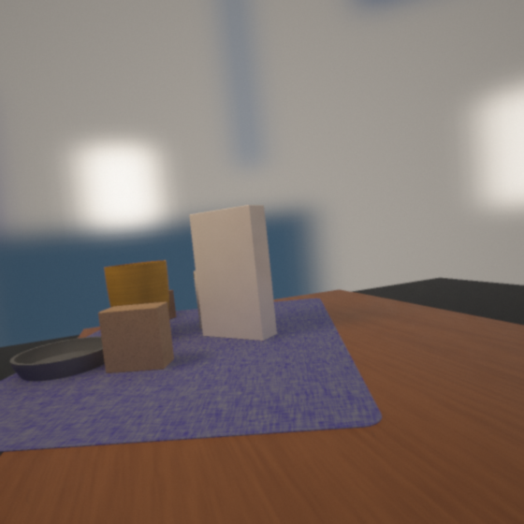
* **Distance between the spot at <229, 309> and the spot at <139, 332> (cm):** 15.0
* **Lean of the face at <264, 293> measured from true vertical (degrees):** 0
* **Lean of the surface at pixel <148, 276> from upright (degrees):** 1
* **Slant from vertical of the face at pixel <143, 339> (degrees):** 0
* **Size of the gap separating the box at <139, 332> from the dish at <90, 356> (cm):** 1.5
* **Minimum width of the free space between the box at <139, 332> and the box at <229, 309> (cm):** 10.3
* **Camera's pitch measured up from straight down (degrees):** 86
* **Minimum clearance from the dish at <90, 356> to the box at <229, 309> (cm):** 13.2
